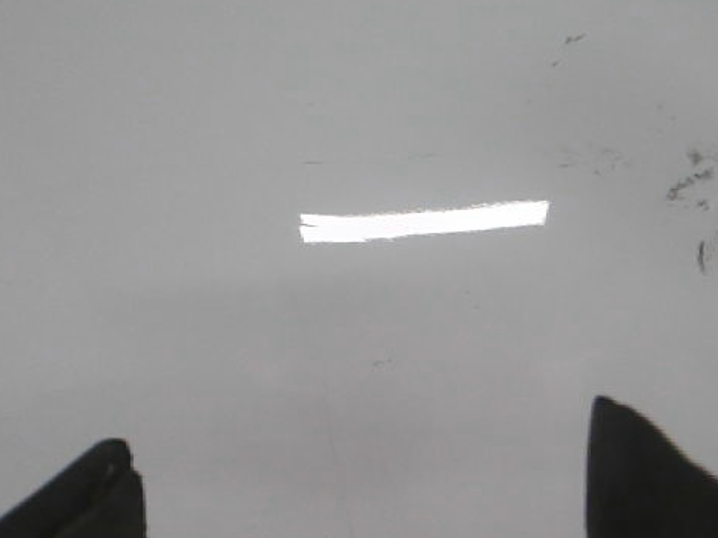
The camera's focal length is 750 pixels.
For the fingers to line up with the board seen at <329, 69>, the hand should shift 17mm to the left.
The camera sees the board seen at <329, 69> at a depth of 362mm.
